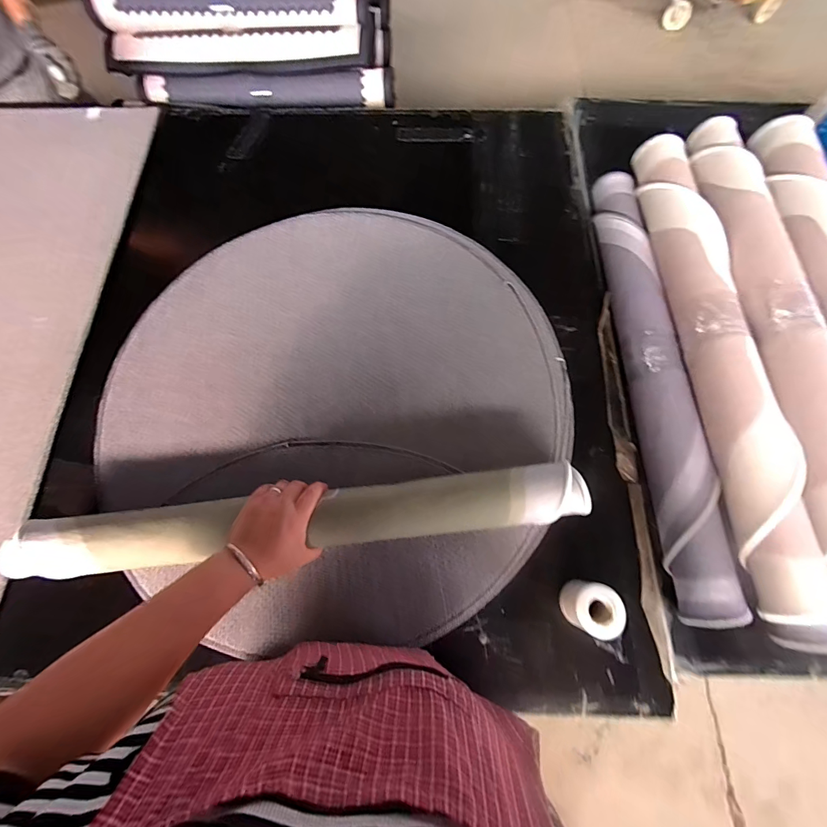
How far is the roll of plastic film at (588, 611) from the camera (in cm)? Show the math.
Endpoints: (559, 608), (626, 608)
Actual span ≈ 9.1 cm
Span in the image = 626 - 559 = 67 px
Focal length ≈ 360 px
Depth = focal length · actual span / span in the image = 360 · 9.1 / 67 = 48.9 cm
